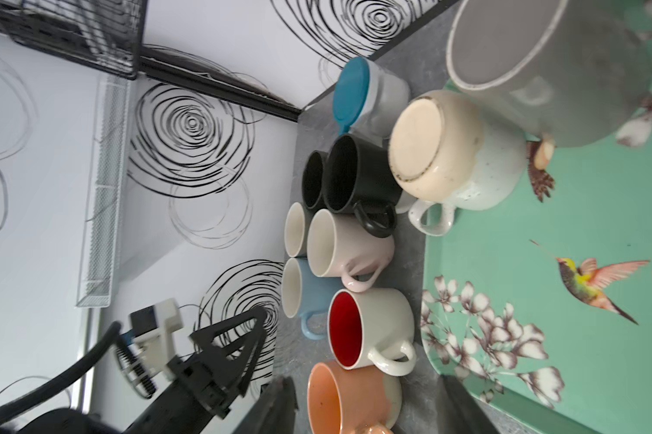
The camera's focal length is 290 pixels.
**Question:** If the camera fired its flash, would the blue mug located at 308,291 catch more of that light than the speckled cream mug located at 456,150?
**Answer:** no

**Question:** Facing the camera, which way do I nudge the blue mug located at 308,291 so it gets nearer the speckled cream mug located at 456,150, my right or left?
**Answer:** left

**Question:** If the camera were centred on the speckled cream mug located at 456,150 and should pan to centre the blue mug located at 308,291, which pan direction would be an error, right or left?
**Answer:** right

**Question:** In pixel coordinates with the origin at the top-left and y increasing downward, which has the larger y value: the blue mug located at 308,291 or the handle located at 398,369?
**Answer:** the handle

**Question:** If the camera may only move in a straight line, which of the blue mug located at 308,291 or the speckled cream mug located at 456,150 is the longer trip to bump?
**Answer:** the blue mug

